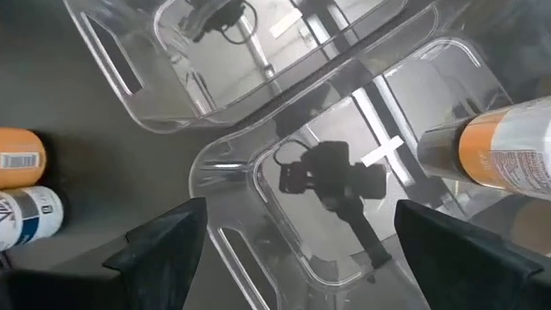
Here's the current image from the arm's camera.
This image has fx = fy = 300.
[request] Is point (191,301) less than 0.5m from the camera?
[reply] yes
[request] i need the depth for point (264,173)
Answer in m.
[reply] about 0.299m
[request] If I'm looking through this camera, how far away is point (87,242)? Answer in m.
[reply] about 0.338m
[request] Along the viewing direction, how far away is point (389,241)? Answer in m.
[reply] about 0.284m
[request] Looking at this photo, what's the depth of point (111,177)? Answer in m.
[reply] about 0.330m
